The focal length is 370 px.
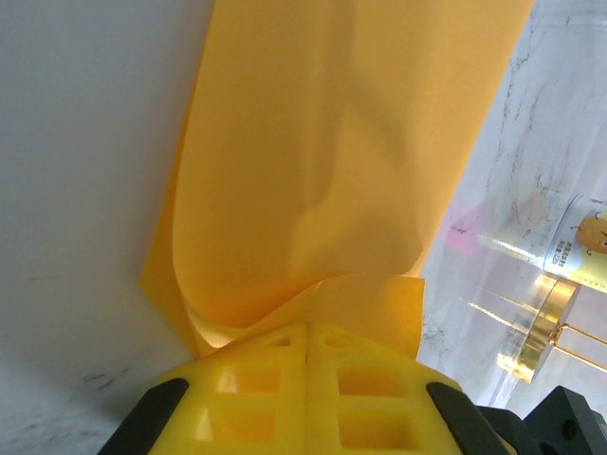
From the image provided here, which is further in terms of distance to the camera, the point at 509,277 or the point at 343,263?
the point at 509,277

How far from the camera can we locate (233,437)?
6.0 centimetres

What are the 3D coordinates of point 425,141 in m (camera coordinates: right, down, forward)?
(0.033, -0.023, 0.100)

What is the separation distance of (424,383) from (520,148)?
13.8 cm

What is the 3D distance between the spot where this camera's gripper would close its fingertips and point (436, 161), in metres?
0.06

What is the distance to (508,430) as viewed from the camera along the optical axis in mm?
115

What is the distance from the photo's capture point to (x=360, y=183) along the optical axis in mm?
86

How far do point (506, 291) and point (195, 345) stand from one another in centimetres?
24.9

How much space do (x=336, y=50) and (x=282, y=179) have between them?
25 millimetres

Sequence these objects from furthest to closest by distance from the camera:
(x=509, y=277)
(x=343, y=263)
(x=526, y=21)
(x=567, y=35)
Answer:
(x=509, y=277), (x=567, y=35), (x=526, y=21), (x=343, y=263)

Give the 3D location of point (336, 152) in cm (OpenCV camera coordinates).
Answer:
(0.7, -1.5, 7.6)

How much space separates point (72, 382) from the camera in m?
0.05

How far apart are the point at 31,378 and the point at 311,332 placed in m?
0.05

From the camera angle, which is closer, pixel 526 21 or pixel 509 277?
pixel 526 21

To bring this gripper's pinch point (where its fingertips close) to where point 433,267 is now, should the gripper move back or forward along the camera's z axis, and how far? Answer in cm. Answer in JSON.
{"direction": "forward", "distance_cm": 4.4}

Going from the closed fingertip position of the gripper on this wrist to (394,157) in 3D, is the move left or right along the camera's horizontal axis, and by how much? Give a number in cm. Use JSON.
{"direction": "right", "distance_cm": 2.2}

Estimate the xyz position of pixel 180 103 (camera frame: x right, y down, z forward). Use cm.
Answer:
(-1.7, -1.7, 5.0)

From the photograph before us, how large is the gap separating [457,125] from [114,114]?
0.10 m

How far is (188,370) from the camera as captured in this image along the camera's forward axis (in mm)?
67

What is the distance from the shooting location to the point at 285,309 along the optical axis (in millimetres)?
82

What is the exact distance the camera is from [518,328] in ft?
1.21

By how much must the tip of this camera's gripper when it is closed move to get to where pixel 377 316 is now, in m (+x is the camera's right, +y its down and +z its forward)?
(0.022, -0.003, 0.016)

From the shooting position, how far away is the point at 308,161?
71 millimetres

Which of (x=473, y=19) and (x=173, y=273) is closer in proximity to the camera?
(x=173, y=273)

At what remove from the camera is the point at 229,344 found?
75 millimetres

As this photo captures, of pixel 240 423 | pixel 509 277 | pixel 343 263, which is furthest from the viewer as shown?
pixel 509 277

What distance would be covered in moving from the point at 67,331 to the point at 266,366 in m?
0.03
